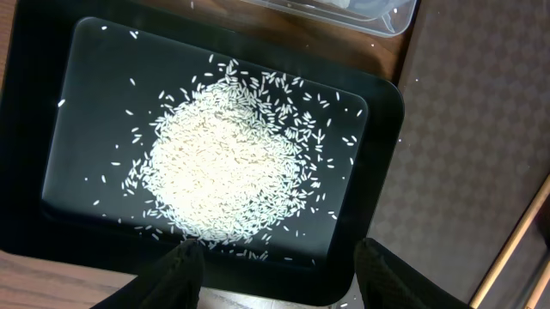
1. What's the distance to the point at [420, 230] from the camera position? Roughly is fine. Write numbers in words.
Twenty-seven centimetres
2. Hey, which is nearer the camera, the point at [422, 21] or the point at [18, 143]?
The point at [18, 143]
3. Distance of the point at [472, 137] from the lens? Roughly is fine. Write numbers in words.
Twenty-six centimetres
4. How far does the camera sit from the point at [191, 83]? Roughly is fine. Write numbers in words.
Twenty-three centimetres
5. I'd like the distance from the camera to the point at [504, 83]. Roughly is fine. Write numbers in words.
Twenty-six centimetres
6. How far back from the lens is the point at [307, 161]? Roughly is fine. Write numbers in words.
Twenty-five centimetres
